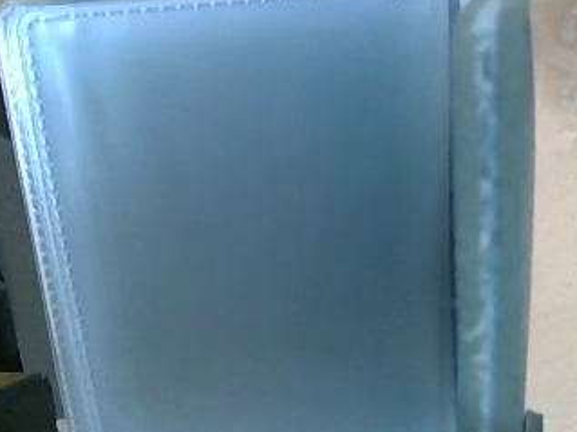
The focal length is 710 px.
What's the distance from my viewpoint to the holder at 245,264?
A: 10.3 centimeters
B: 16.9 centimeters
A
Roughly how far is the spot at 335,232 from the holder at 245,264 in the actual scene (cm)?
1.4 centimeters
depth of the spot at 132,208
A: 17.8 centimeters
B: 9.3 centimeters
B
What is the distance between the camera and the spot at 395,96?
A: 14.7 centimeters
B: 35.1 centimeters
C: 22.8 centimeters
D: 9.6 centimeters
D
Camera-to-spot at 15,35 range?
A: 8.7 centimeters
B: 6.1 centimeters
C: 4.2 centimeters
A
